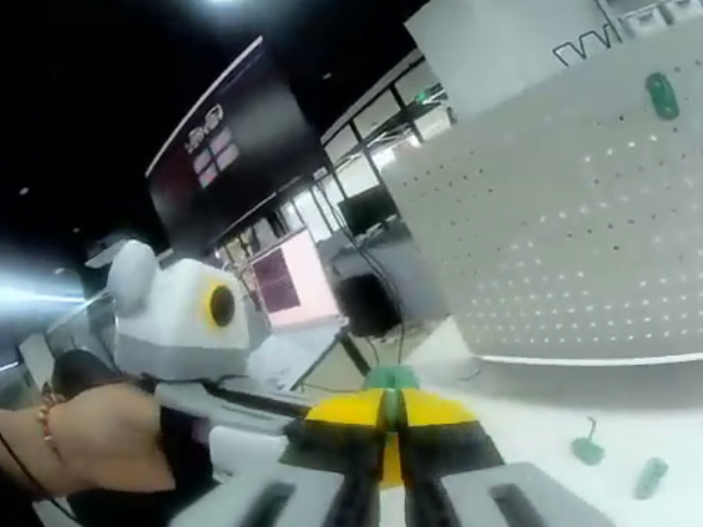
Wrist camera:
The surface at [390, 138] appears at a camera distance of 171.9 in.
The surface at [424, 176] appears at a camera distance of 16.1 in.
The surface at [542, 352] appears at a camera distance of 15.4 in.
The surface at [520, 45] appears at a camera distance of 73.4 in.
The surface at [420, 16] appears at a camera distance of 90.6 in.
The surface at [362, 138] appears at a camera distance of 188.6 in.
